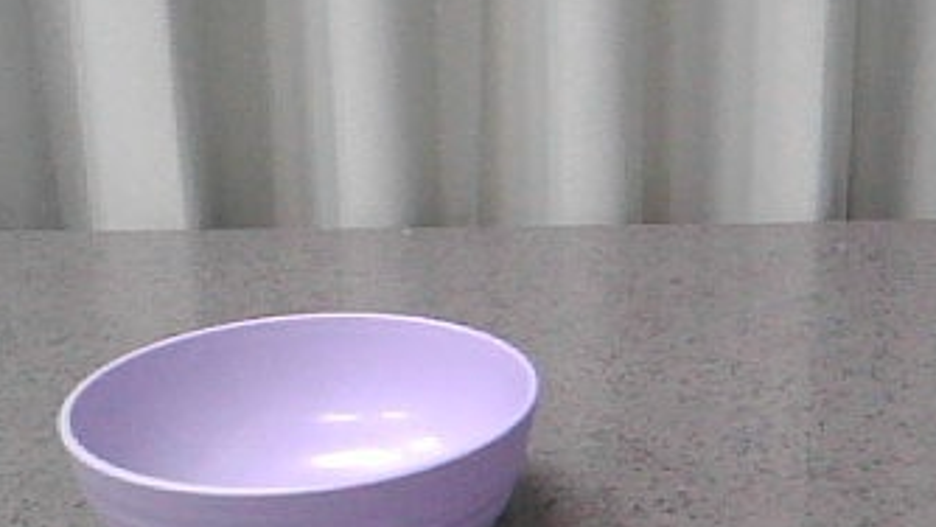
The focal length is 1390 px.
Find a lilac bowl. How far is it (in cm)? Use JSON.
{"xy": [306, 463], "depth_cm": 45.2}
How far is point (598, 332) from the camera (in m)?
0.627
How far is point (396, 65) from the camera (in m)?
0.787
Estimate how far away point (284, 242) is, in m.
0.776
